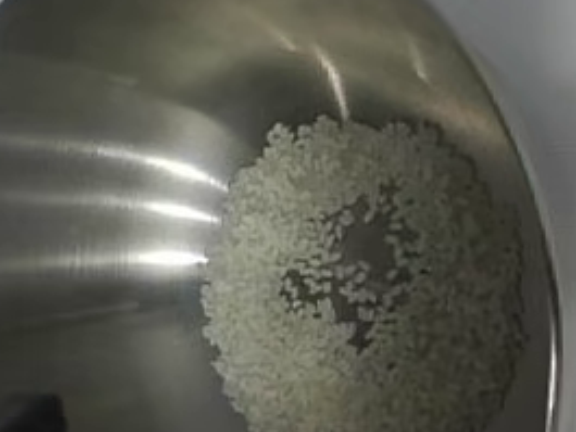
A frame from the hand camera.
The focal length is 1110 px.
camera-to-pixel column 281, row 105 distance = 34.5 centimeters
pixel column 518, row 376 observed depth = 30.6 centimeters
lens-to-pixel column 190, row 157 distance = 35.5 centimeters
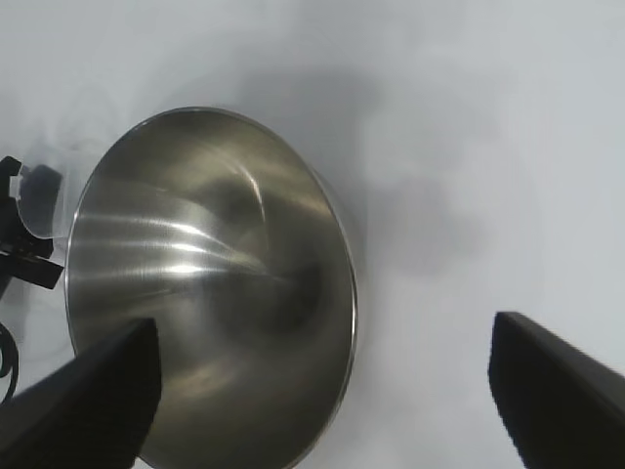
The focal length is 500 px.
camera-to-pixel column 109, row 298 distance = 31.9 centimeters
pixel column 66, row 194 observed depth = 45.5 centimeters
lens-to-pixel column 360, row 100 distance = 34.2 centimeters
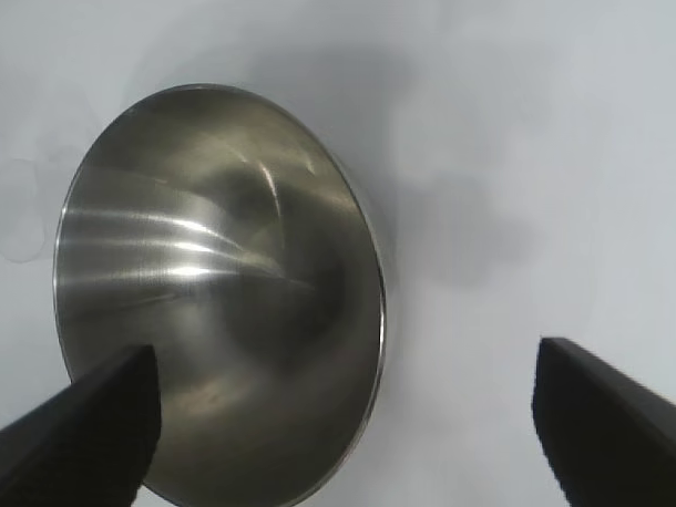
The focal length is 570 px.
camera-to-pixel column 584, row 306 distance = 28.8 centimeters
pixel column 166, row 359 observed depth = 33.1 centimeters
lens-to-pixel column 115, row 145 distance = 29.5 centimeters
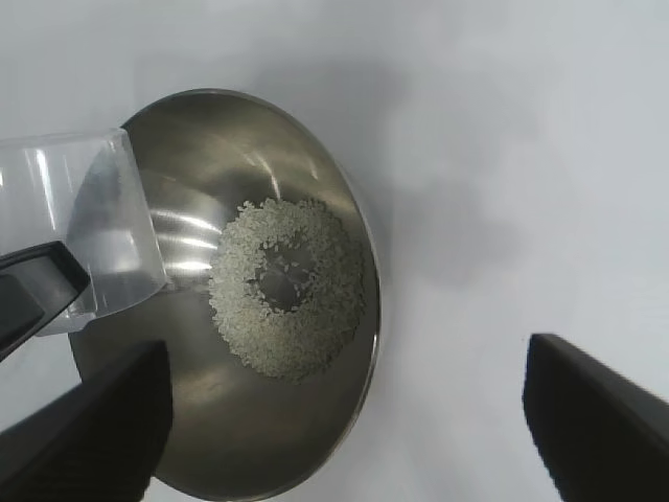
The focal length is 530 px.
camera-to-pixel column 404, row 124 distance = 33.2 centimeters
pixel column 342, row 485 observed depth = 33.3 centimeters
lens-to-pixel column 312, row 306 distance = 33.0 centimeters
